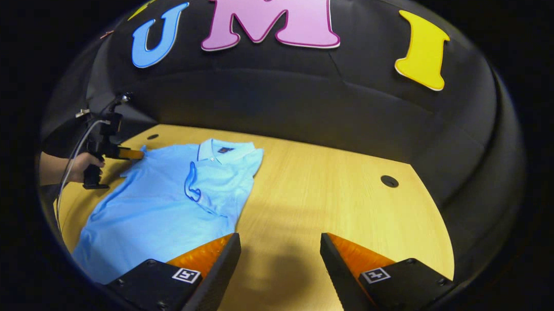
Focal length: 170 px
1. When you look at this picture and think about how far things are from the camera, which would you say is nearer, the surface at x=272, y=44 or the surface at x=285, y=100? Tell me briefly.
The surface at x=272, y=44, by the look of it.
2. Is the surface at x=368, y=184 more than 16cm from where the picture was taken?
yes
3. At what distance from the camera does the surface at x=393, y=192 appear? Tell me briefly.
Roughly 32.0cm.
